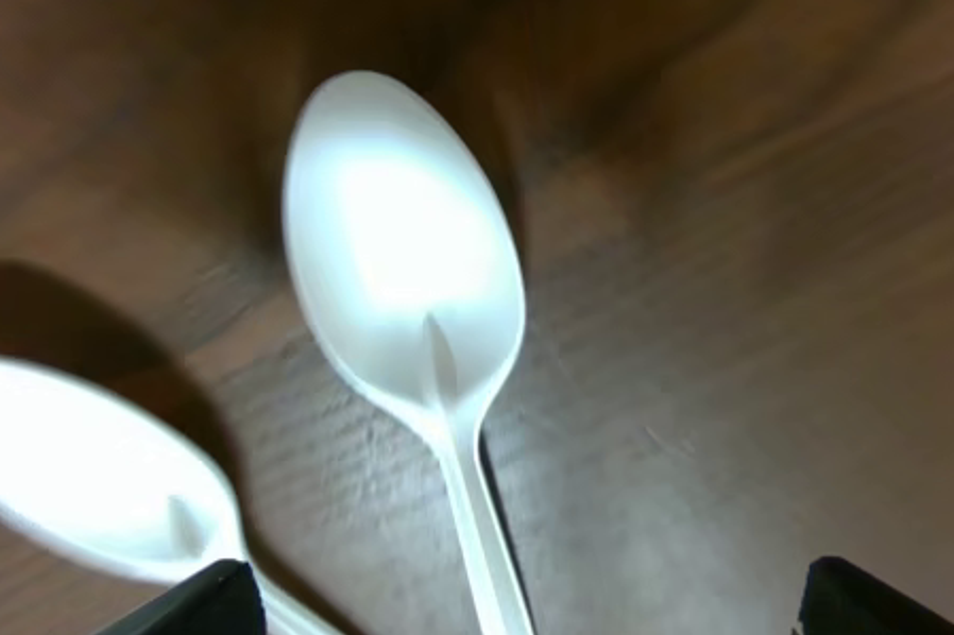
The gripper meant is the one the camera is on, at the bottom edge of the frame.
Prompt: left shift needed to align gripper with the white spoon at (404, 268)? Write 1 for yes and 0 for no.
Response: 1

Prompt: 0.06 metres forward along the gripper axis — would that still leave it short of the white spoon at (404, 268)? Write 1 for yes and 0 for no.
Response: 0

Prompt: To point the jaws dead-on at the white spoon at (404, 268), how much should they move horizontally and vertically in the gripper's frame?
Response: left: 0.020 metres; up: 0.036 metres

